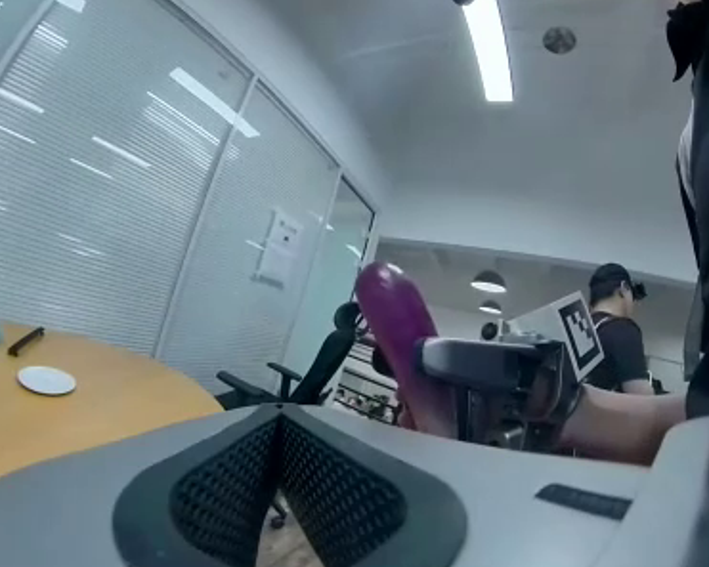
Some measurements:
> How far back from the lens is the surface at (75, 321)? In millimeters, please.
868 millimetres or so.
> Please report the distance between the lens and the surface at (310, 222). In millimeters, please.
Around 2223 millimetres.
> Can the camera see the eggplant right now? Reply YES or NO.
YES
